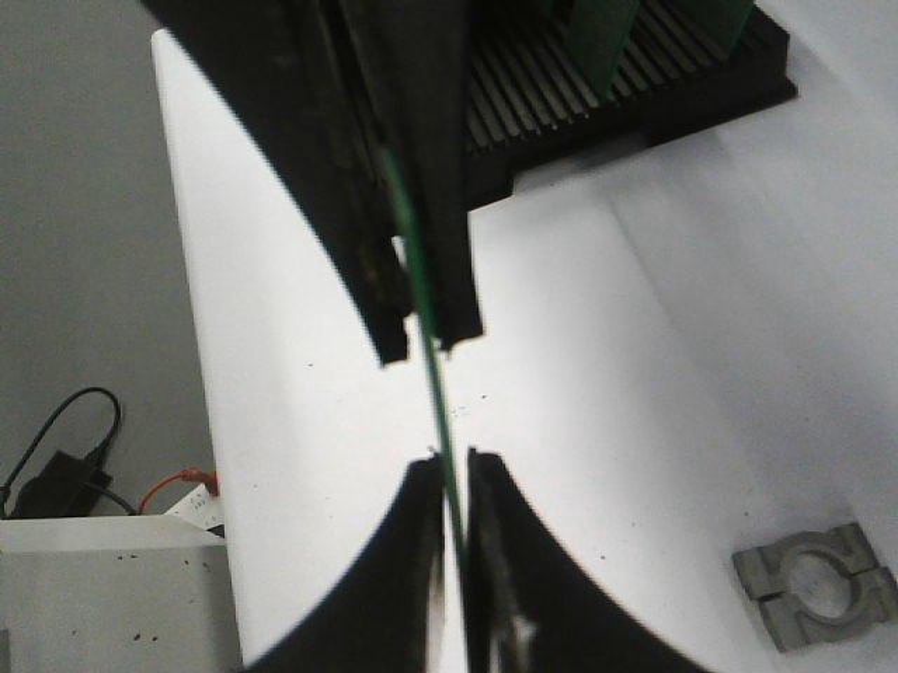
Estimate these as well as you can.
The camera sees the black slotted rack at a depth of 390 millimeters.
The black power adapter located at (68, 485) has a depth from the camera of 1190 millimeters.
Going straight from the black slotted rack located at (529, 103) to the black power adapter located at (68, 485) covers 1132 millimeters.
